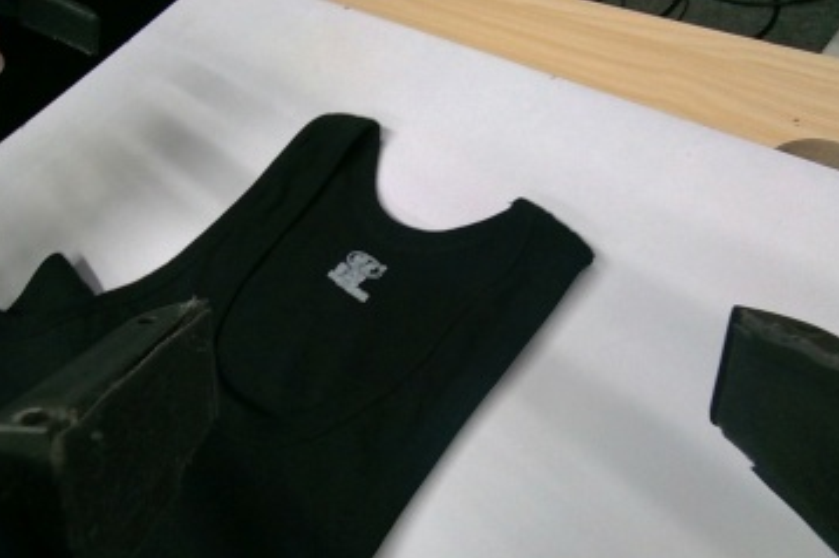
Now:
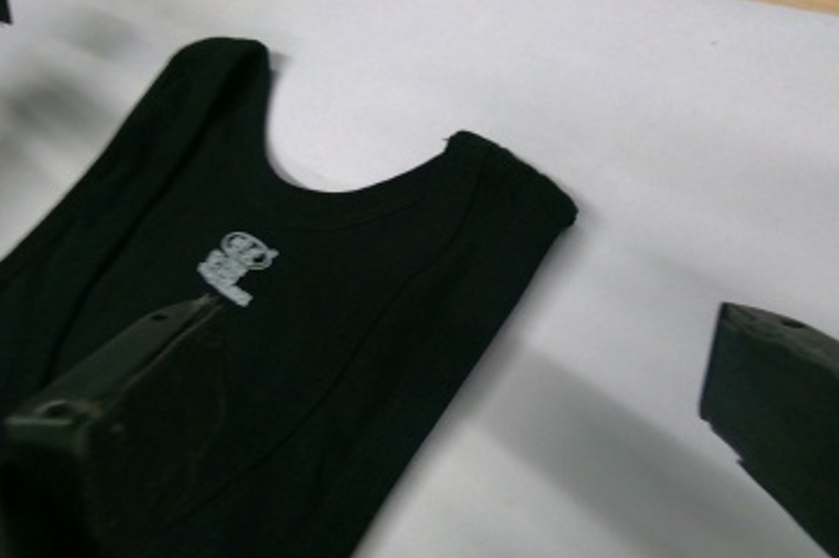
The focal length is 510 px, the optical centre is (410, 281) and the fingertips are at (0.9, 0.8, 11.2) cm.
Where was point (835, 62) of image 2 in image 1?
[763, 176]
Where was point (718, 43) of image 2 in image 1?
[691, 155]
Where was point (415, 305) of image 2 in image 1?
[485, 308]
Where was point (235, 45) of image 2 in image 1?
[357, 121]
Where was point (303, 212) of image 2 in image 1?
[405, 241]
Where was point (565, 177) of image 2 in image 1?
[588, 234]
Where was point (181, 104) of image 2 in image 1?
[315, 158]
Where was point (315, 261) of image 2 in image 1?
[414, 275]
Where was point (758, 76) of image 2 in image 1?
[715, 180]
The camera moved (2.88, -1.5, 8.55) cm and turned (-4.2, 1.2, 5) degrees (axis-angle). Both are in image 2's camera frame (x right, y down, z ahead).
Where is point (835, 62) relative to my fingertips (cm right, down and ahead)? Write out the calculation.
Match in image 1: (763, 176)
Lens distortion: small
With the camera's turn undone = (763, 176) rotated by (4.2, -1.2, -5) degrees = (742, 108)
Disparity in x = 742 - 835 = -93 px
Pixels from centre = 742 - 410 = 332 px
Depth = (focal length * move right - pixels from centre * move ahead) / disparity = (510 * 2.88 - 332 * 8.55) / (-93) = (1468.8 - 2838.6) / (-93) = -1369.8 / (-93) = 14.7 cm
Right of the camera: about 12.4 cm
Down from the camera: about -6.4 cm
From the fingertips = (right, down, depth) - fingertips = (12.4, -6.4, 14.7) - (0.9, 0.8, 11.2) = (11.5, -7.2, 3.5) cm
Would the fingertips close on that exact spot? no
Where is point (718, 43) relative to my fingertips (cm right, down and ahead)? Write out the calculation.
Match in image 1: (691, 155)
Lens distortion: small
With the camera's turn undone = (691, 155) rotated by (4.2, -1.2, -5) degrees = (670, 92)
Disparity in y = 92 - 43 = 49 px
Pixels from centre = 92 - 281 = -189 px
Depth = (focal length * move down - pixels from centre * move ahead) / disparity = (510 * (-1.5) - (-189) * 8.55) / 49 = (-765 - (-1615.95)) / 49 = 850.95 / 49 = 17.4 cm
Right of the camera = (x - centre x) * depth / focal length = (718 - 410) * 17.4 / 510 = 10.5 cm
Down from the camera = (y - centre y) * depth / focal length = (43 - 281) * 17.4 / 510 = -8.1 cm
From the fingertips = (right, down, depth) - fingertips = (10.5, -8.1, 17.4) - (0.9, 0.8, 11.2) = (9.6, -8.9, 6.2) cm
Would the fingertips close on that exact spot? no
